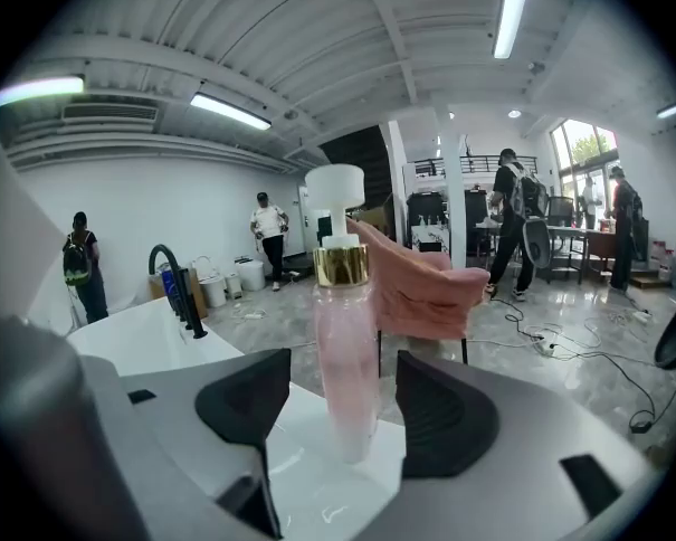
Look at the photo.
Point to a pink chair.
x=421, y=283
